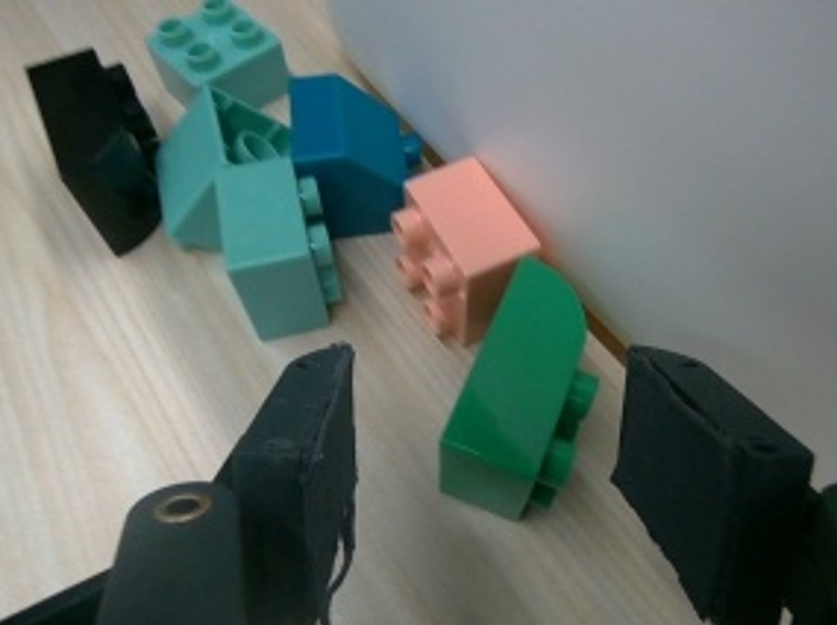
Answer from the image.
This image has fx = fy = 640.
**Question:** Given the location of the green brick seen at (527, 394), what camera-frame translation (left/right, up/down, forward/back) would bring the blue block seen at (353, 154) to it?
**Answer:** 3.8 centimetres to the right; 5.8 centimetres down; 3.6 centimetres back

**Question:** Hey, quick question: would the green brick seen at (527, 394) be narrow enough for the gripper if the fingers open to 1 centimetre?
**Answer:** Nope

